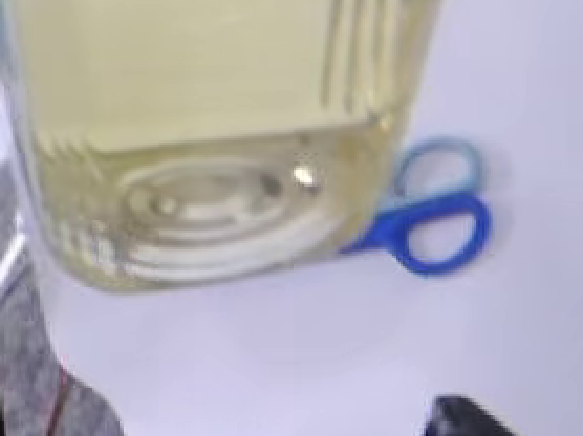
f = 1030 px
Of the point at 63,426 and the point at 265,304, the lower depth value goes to the point at 265,304.
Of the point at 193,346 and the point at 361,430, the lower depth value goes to the point at 361,430.
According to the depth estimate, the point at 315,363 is 37.2cm from the camera.
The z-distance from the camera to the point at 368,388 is 35.5cm.
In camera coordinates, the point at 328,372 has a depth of 36.7cm.
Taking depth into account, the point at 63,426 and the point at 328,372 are 126.1cm apart.
